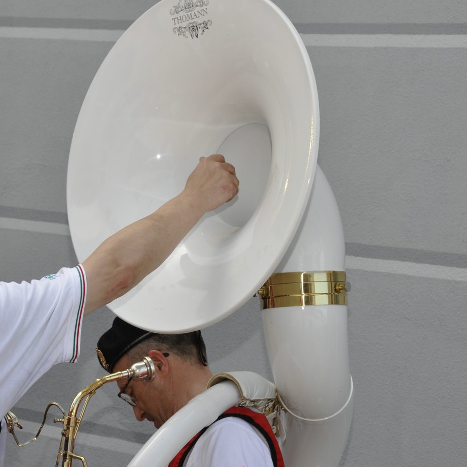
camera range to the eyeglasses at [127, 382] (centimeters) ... 171.9
